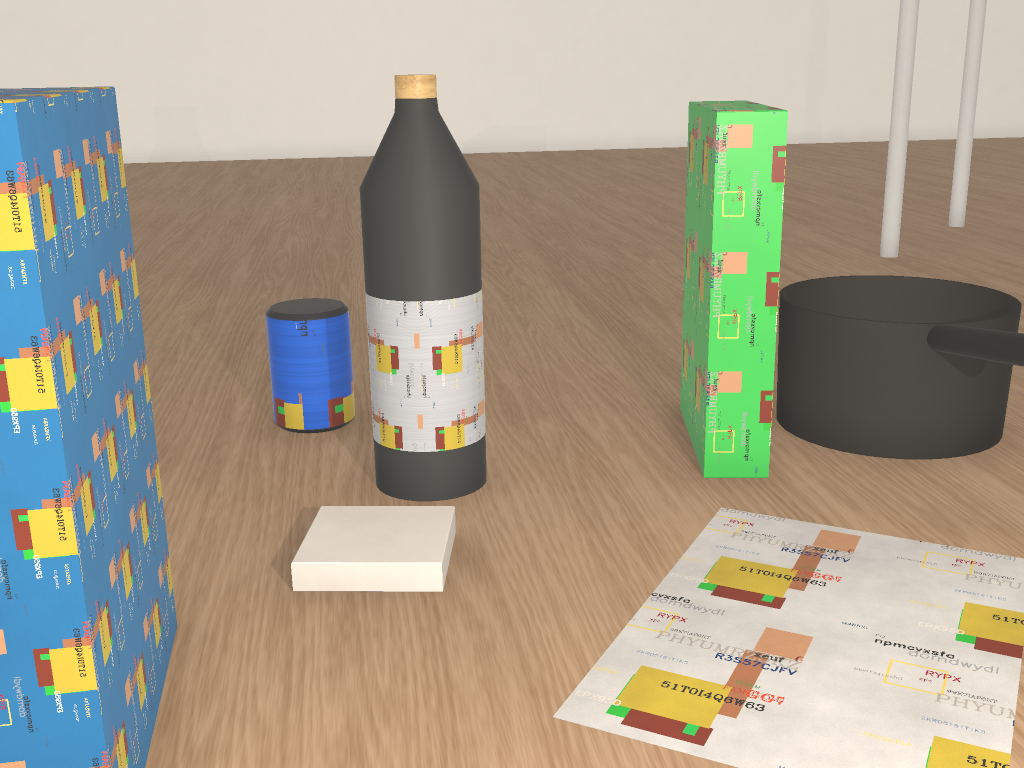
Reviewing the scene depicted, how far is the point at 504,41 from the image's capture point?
147.06 inches

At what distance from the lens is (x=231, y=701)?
57.8 cm

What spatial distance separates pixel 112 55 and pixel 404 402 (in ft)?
10.510

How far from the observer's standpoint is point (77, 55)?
140.01 inches

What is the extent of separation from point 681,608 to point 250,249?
4.792ft

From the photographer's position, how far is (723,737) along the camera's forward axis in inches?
21.26

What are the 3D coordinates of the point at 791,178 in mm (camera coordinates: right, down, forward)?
(739, -543, 2903)

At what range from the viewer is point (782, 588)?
27.11 inches

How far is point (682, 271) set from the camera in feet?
5.556

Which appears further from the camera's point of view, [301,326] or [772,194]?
[301,326]

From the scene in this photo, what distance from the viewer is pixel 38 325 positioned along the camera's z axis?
39.2cm

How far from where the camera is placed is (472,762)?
0.525 m

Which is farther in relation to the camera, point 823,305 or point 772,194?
point 823,305

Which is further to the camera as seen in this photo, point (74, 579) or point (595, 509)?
point (595, 509)

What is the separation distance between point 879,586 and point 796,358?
0.967ft

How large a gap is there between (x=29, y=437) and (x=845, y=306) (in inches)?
32.70

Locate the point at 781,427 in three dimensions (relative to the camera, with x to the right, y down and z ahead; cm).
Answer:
(24.1, 3.9, 98.4)
